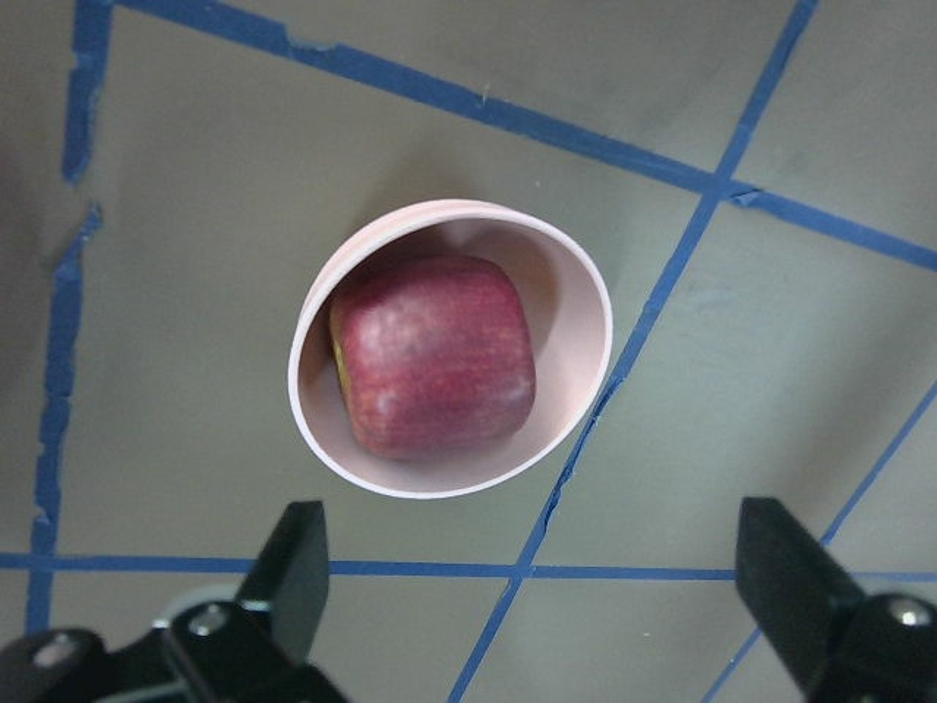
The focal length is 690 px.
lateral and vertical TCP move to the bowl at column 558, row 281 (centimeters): 2 right, 4 up
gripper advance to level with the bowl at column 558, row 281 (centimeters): 12
